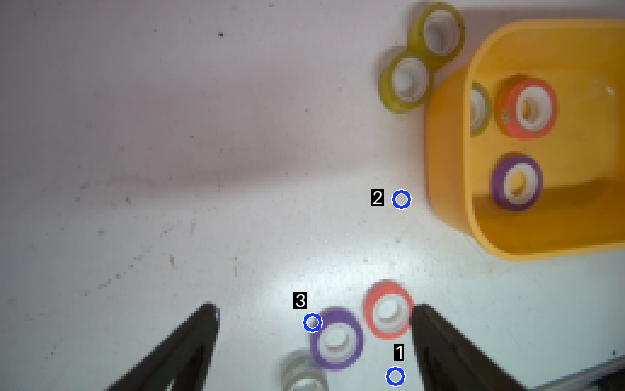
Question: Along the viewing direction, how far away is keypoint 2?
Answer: about 22.1 cm

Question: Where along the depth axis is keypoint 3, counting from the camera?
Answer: about 22.0 cm

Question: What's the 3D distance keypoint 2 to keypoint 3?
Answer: about 14.6 cm

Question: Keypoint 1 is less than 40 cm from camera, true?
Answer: yes

